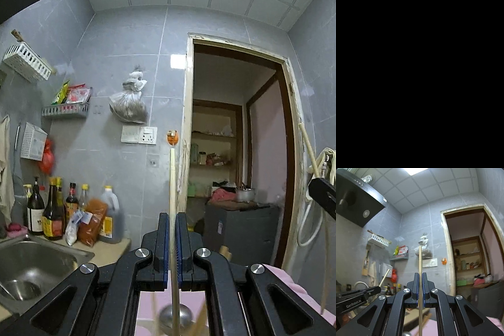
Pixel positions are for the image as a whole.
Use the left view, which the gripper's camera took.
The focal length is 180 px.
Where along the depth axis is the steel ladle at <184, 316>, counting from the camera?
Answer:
16.0 cm
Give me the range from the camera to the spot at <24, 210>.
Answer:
62.0 cm
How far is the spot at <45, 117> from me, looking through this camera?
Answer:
78.2 cm
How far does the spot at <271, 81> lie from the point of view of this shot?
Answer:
135.0 cm
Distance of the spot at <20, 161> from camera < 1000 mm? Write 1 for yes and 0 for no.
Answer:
1
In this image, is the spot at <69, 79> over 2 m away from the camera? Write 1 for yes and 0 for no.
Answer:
0
